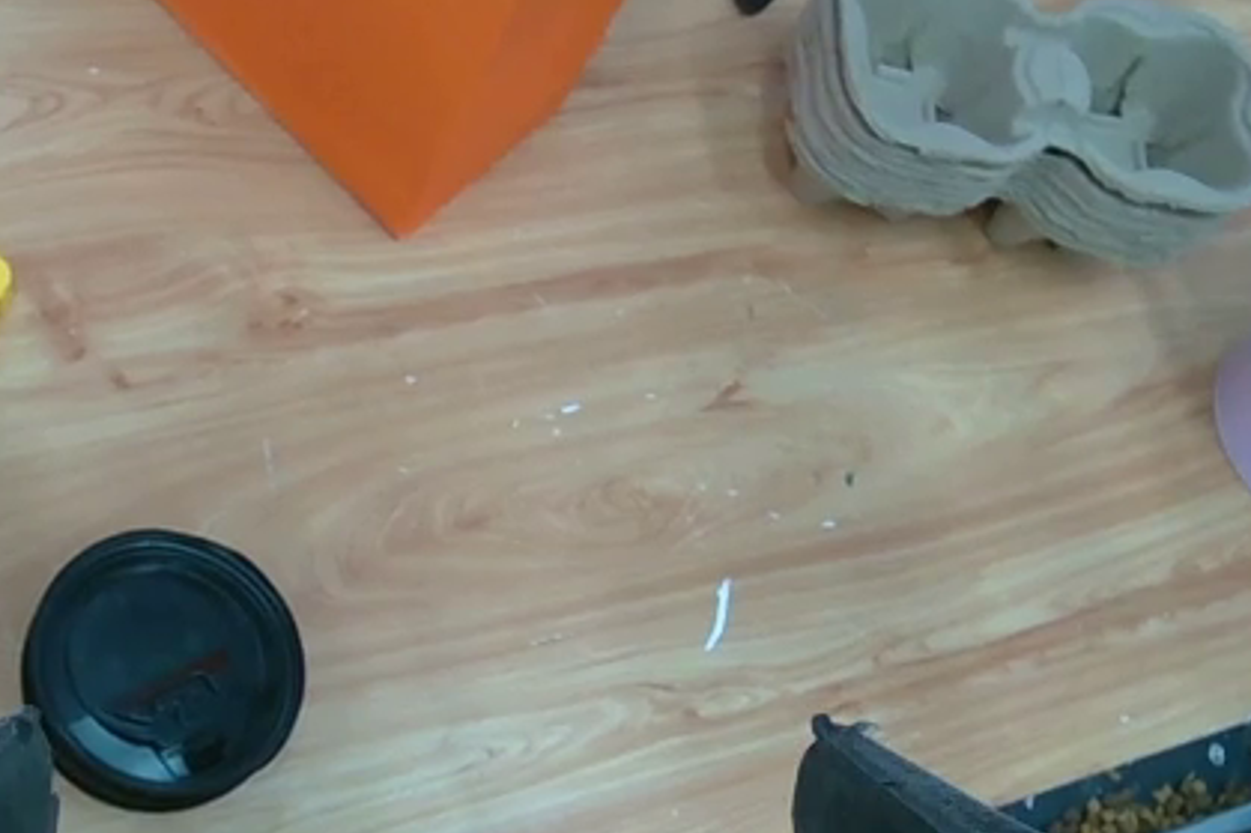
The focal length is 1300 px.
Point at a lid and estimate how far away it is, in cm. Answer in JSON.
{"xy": [162, 637], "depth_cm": 43.8}
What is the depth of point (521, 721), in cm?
50.7
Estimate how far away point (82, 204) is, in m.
0.516
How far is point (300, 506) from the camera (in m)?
0.506
